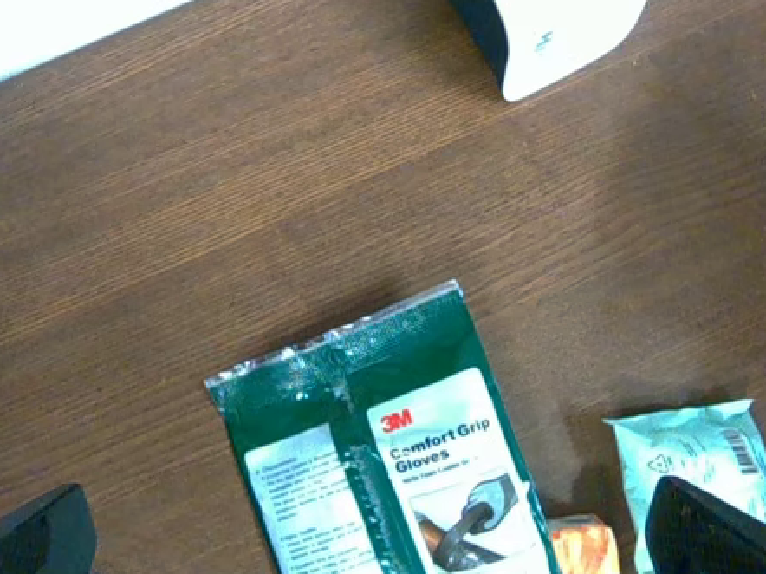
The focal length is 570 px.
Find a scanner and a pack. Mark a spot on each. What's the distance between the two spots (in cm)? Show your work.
Scanner: at (546, 35), depth ~ 28.1 cm
Pack: at (390, 469), depth ~ 27.3 cm
Gap in the image plane ~ 22.9 cm
Depth gap = 28.1 - 27.3 = 0.8 cm
Distance = sqrt(gap in the image plane**2 + depth gap**2) = sqrt(22.9**2 + 0.8**2) = 22.9 cm
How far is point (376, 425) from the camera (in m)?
0.277
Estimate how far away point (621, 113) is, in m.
0.328
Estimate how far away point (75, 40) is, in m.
0.329
